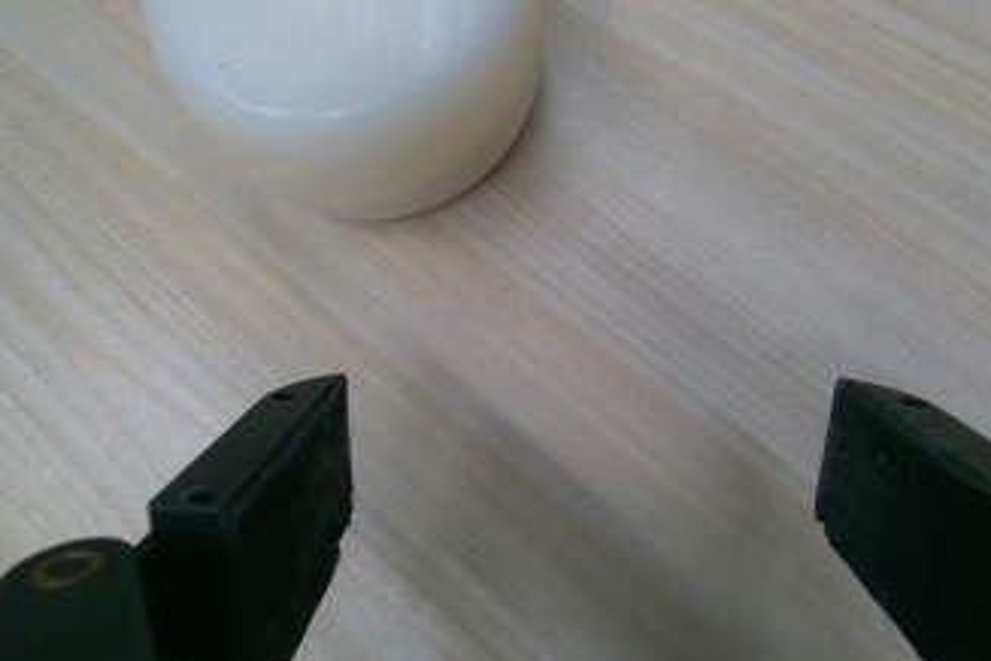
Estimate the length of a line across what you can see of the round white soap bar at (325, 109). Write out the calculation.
True size ≈ 5.3 cm
Opposite edges: (195, 109), (525, 109)
Size in pixels = 525 - 195 = 330 px
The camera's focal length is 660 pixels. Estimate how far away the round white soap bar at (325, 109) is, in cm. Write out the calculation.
Depth = focal length × true size / size in pixels = 660 × 5.3 / 330 = 10.6 cm
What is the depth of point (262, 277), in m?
0.132
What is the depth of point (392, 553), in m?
0.120
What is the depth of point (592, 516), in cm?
11.9
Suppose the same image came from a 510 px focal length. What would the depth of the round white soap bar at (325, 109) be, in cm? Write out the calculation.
Depth = focal length × true size / size in pixels = 510 × 5.3 / 330 = 8.2 cm
